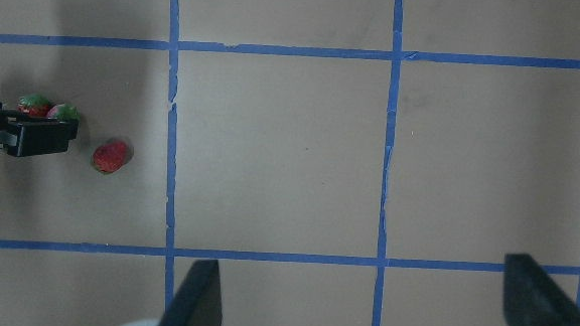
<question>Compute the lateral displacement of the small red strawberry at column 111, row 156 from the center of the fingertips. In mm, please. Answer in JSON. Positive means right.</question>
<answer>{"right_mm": -244}</answer>
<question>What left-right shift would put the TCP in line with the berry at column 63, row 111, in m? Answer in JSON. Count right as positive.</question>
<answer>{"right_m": -0.292}</answer>
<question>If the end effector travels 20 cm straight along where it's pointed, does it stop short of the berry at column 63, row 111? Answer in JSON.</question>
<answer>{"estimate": true}</answer>
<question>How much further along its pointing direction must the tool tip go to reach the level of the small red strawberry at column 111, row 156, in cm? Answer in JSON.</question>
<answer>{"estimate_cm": 33.6}</answer>
